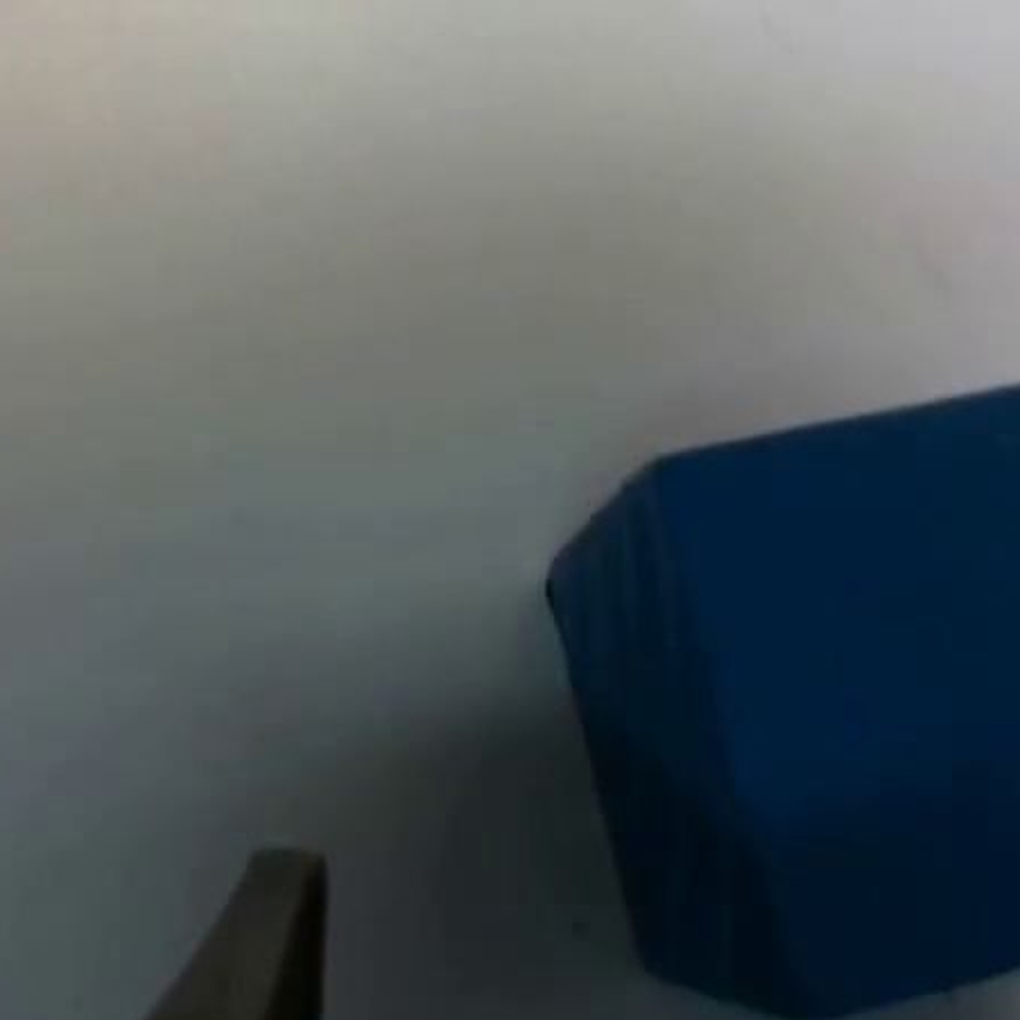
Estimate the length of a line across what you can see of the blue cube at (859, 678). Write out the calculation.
Real size ≈ 4.8 cm
Edge pixels: (810, 428), (923, 994)
Apparent size = √((923 - 810)² + (994 - 428)²) = 577 px
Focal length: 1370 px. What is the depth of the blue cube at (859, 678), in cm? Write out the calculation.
Depth = focal length · real size / apparent size = 1370 · 4.8 / 577 = 11.4 cm
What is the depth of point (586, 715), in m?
0.16
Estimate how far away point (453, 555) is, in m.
0.17
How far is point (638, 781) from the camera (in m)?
0.15
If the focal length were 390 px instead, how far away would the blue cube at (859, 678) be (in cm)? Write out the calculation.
Depth = focal length · real size / apparent size = 390 · 4.8 / 577 = 3.2 cm
